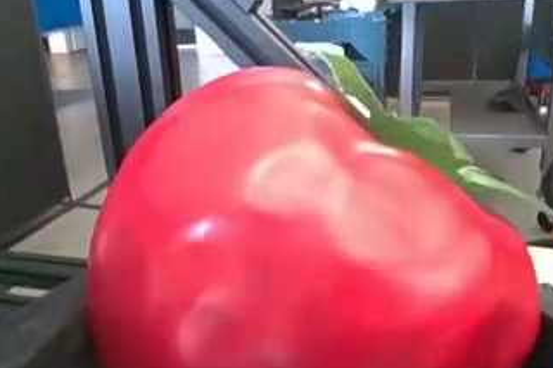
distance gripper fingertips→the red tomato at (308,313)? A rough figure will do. The gap is 4 cm.
